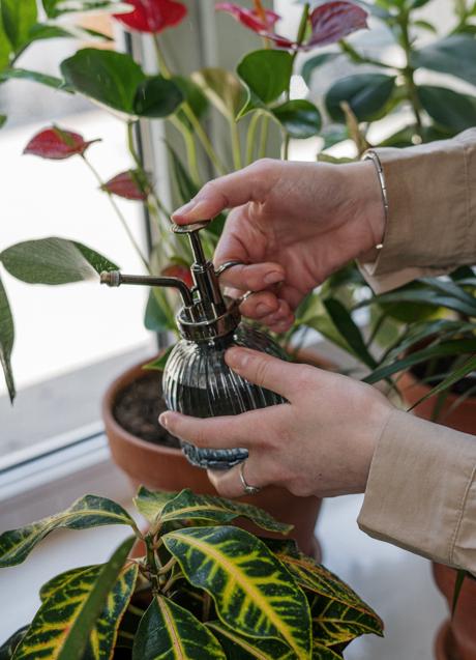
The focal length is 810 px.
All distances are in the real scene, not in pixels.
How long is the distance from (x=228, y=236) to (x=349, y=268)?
230mm

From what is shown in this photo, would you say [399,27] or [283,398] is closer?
[283,398]

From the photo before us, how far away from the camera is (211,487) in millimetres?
783

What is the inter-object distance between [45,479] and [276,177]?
0.51 m

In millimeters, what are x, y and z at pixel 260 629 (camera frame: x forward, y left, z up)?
(493, -14, -182)

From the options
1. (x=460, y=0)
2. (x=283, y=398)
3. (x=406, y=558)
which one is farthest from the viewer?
(x=460, y=0)

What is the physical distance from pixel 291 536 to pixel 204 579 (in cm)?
31

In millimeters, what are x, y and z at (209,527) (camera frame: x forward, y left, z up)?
(560, 20, -137)

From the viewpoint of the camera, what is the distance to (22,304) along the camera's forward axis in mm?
1104

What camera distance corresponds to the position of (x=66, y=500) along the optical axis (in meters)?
1.02

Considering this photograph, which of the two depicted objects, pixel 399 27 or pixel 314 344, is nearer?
pixel 399 27

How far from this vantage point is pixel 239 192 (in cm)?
67

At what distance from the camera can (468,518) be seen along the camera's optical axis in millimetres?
556

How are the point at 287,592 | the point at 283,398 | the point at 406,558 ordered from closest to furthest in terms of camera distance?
the point at 287,592 < the point at 283,398 < the point at 406,558

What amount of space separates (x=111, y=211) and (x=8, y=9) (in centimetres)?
44

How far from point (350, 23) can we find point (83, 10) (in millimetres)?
241

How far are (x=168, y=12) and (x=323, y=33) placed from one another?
0.16 m

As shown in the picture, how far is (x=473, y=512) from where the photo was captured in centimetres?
55

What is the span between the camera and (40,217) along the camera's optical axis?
1060 millimetres

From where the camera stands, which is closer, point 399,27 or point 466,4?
point 399,27

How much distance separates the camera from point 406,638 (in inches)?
32.4

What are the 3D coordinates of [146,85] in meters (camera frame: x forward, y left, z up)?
(0.74, 0.08, 0.22)

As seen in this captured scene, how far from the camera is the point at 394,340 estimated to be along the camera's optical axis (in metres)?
1.07
